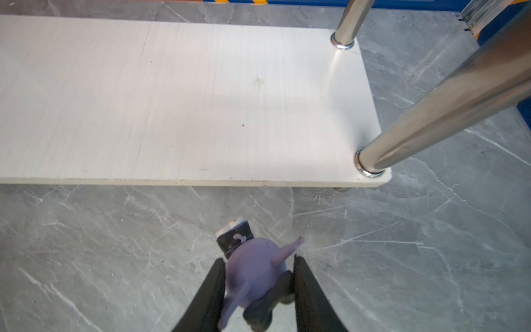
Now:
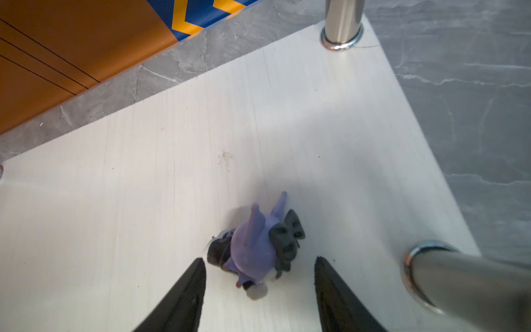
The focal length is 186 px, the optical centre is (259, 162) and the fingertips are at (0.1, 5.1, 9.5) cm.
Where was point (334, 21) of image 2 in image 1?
[343, 29]
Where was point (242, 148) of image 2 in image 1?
[272, 80]
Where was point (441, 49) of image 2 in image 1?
[383, 81]
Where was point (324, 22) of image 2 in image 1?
[335, 30]
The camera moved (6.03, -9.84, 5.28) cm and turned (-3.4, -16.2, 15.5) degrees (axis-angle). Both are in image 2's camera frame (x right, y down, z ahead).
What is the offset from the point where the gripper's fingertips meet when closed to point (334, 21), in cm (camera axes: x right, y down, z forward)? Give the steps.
In image 1: (343, 29)
Lens distortion: small, but non-square pixels can throw off triangulation
Depth by eye ≈ 13.2 cm
Right of the camera ≈ 5.3 cm
Down from the camera ≈ -9.3 cm
From the fingertips = (right, down, depth) - fingertips = (5.3, -9.3, 13.2) - (0.1, 5.1, 9.5) = (5.2, -14.4, 3.7) cm
Would closing now pinch that exact spot? no
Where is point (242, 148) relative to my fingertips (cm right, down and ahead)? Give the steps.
In image 1: (272, 80)
Lens distortion: small, but non-square pixels can throw off triangulation
Depth by eye ≈ 14.7 cm
Right of the camera = (x - centre x) · depth / focal length = (242 - 259) · 14.7 / 186 = -1.3 cm
Down from the camera = (y - centre y) · depth / focal length = (148 - 162) · 14.7 / 186 = -1.1 cm
From the fingertips = (right, down, depth) - fingertips = (-1.3, -1.1, 14.7) - (0.1, 5.1, 9.5) = (-1.4, -6.2, 5.2) cm
Would closing now pinch that exact spot? no
